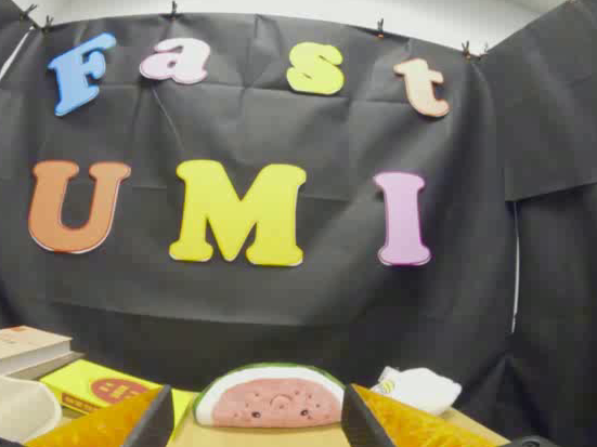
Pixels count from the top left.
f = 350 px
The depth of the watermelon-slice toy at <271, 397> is 550 mm.
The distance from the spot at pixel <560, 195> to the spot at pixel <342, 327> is 814 mm.
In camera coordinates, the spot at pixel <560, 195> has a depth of 843 mm.
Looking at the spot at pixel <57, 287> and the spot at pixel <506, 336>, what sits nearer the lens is the spot at pixel <57, 287>.
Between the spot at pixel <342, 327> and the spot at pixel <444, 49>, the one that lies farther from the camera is the spot at pixel <444, 49>.
